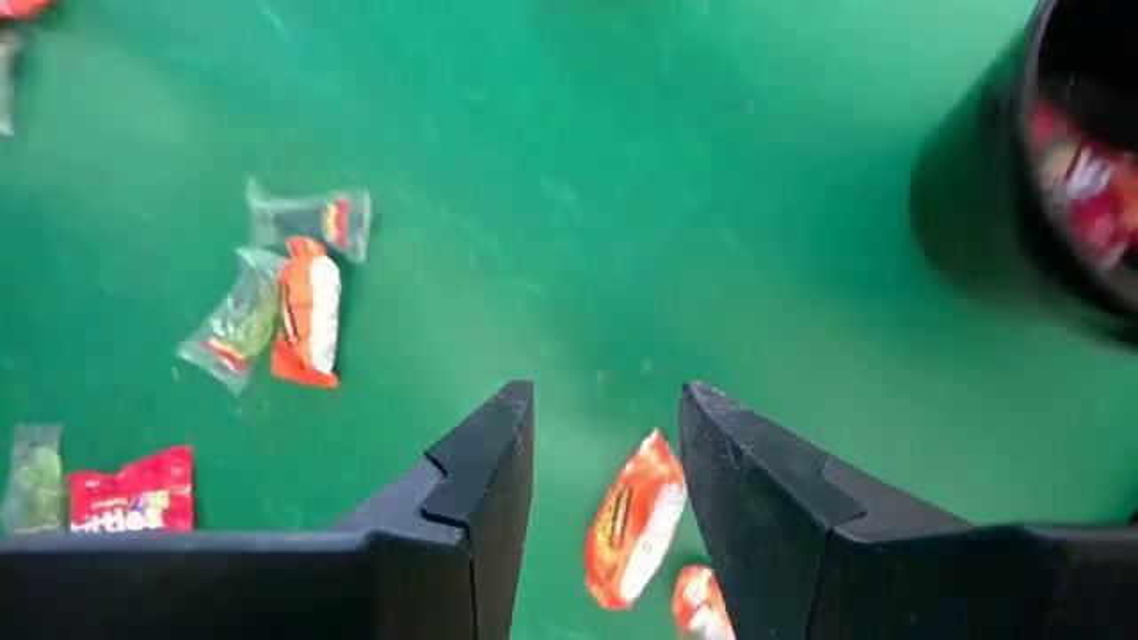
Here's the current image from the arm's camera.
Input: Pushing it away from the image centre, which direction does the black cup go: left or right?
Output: right
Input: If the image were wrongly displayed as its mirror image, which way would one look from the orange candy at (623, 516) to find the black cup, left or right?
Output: left
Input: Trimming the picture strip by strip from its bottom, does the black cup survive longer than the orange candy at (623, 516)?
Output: yes
